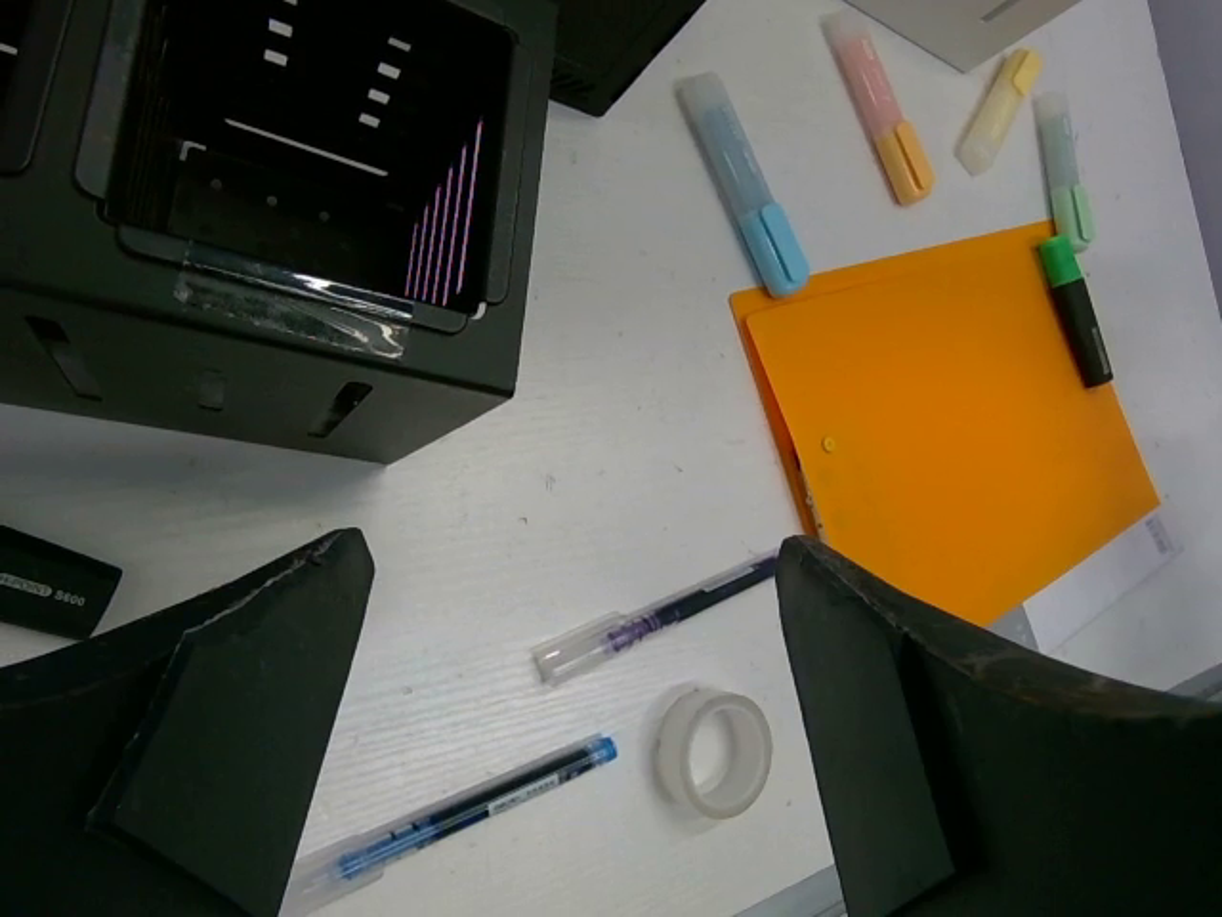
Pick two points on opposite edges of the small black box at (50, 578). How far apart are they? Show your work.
Physical size: about 2.5 cm
Edge pixels: (32, 629), (62, 546)
Size in the image = sqrt((62 - 32)^2 + (629 - 546)^2) = 88 px
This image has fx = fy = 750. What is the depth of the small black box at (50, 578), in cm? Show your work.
Depth = focal length * physical size / size in the image = 750 * 2.5 / 88 = 21.3 cm
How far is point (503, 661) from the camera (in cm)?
29.6
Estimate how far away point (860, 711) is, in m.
0.102
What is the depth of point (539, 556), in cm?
30.9
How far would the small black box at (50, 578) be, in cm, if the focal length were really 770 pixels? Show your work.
Depth = focal length * physical size / size in the image = 770 * 2.5 / 88 = 21.9 cm
